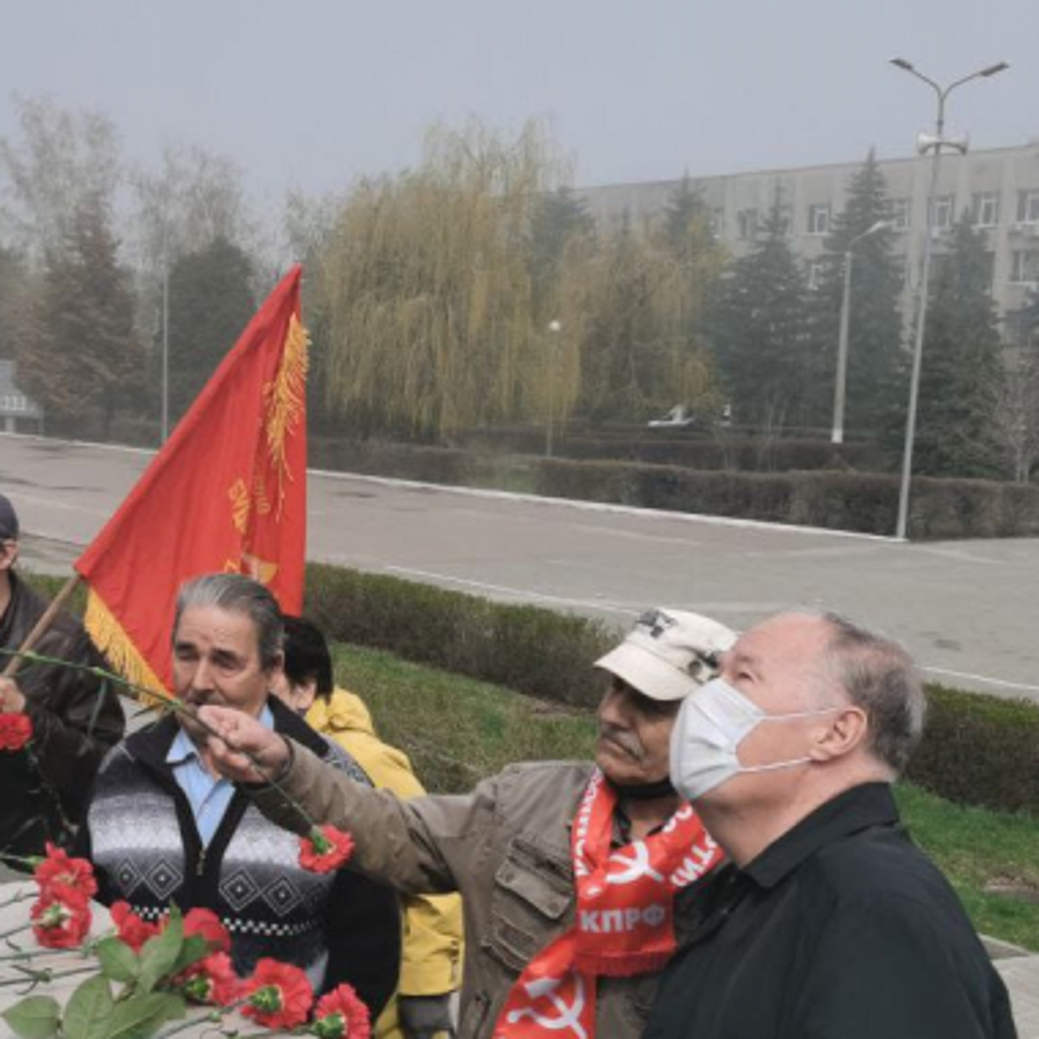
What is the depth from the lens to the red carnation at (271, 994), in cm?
211.9
